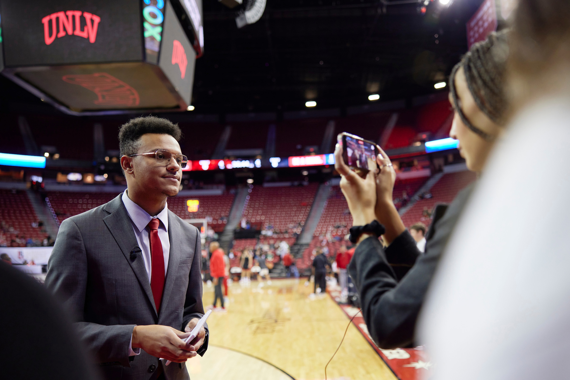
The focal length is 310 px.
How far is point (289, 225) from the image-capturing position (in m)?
19.3

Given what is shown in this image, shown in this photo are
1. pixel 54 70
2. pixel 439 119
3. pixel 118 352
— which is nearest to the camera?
pixel 118 352

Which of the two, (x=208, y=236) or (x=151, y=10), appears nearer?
(x=151, y=10)

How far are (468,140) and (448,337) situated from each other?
40 cm

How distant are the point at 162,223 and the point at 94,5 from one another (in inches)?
80.2

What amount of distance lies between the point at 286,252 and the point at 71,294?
42.2ft

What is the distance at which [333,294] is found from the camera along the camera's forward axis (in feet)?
30.2

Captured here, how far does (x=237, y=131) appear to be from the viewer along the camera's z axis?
74.6ft

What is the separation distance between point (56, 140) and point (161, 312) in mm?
22933

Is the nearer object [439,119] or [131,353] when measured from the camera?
[131,353]

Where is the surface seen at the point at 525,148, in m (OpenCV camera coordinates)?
(0.39, -0.07, 0.50)

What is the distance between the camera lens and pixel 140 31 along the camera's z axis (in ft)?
8.18

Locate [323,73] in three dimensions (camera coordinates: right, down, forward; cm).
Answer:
(202, -612, 1638)

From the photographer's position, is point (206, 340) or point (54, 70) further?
point (54, 70)

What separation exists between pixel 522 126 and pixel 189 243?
1550 millimetres

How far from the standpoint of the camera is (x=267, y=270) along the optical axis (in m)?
12.8

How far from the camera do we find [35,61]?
242cm

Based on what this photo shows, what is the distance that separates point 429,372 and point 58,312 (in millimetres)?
686

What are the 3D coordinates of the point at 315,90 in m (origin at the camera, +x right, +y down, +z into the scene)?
(1.83, -5.98, 18.70)

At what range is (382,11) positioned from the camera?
32.2 ft

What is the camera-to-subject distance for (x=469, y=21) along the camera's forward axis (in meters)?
5.33

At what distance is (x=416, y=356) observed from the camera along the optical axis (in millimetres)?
4059

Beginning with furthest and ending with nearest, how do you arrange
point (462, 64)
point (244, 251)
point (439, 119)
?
point (439, 119) → point (244, 251) → point (462, 64)
